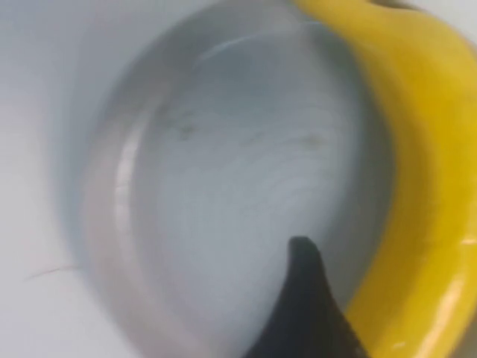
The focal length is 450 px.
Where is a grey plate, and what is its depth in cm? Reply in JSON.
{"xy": [242, 139], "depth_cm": 19.4}
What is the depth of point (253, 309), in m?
0.208
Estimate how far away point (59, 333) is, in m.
0.216
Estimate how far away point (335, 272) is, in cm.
20.6
